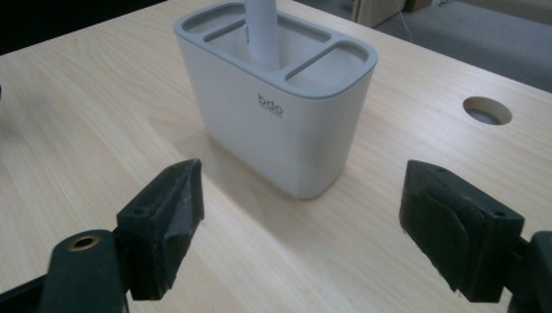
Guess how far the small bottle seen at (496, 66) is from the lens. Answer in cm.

I'd need a view that shows the small bottle, and this one doesn't.

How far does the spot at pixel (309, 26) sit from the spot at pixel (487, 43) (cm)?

202.4 centimetres or so.

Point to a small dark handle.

I'd need a view that shows the small dark handle, and this one doesn't.

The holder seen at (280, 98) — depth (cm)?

The camera is 16.4 centimetres from the holder seen at (280, 98).

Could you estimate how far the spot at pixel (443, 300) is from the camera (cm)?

Roughly 19.5 centimetres.

